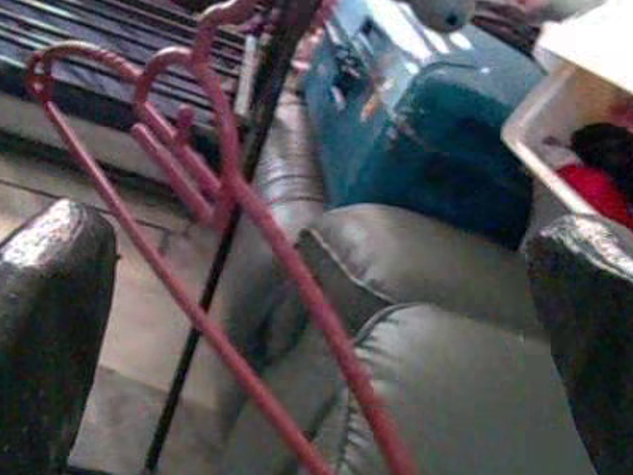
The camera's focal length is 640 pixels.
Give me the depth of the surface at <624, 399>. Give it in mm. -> 82 mm
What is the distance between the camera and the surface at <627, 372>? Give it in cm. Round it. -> 8 cm
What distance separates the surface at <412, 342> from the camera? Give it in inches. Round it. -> 20 in
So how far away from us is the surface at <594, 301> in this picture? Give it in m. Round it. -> 0.09 m
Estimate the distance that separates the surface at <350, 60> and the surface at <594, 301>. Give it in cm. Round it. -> 94 cm
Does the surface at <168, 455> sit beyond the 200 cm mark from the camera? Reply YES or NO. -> NO
